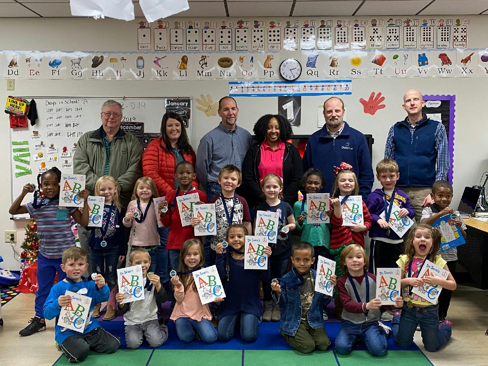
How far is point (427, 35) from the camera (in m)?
4.664
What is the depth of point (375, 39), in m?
4.684
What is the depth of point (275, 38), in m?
4.711
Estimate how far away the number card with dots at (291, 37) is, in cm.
471.5
